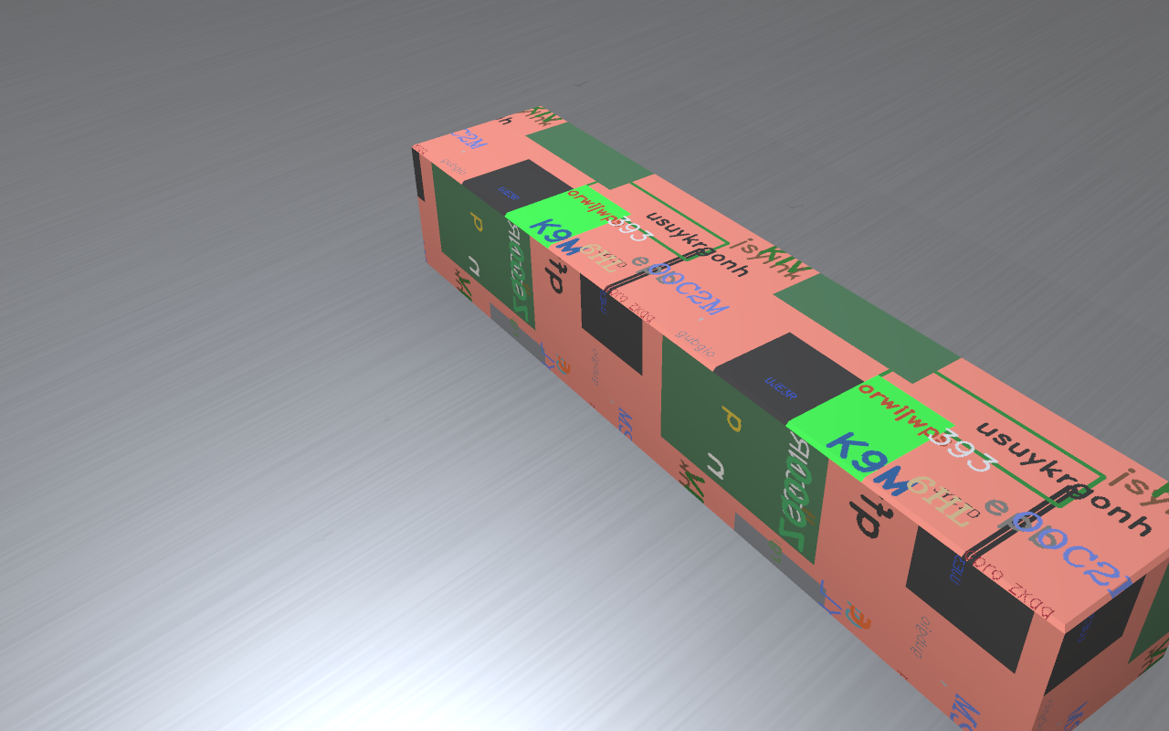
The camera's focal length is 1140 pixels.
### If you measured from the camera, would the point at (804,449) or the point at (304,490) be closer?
the point at (804,449)

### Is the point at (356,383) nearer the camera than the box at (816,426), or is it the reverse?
the box at (816,426)

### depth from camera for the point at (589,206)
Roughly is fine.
about 28 centimeters

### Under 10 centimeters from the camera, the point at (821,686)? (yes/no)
no

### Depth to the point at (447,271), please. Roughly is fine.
about 32 centimeters

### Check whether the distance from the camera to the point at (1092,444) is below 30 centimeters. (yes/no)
yes

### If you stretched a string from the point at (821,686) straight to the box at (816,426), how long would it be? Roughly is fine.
about 5 centimeters

